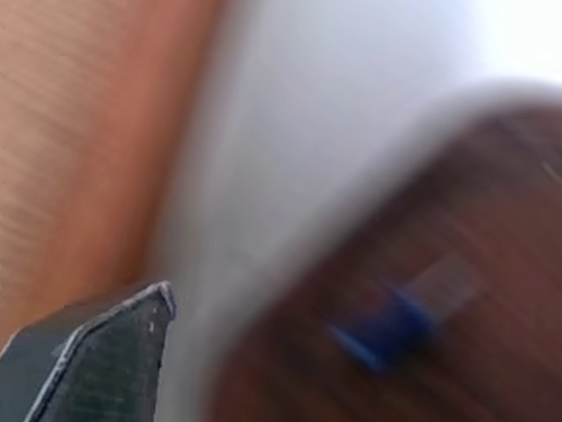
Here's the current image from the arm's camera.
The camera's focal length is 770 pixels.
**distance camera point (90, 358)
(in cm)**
7.6 centimetres.

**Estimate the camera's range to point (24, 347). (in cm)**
7.7 centimetres.

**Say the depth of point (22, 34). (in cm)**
17.2 centimetres.

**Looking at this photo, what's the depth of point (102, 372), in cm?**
7.8 centimetres.

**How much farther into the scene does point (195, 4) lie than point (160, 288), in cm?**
5.9 centimetres.

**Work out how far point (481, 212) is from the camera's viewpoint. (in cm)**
12.8 centimetres.

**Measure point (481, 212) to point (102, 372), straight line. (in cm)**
7.4 centimetres.

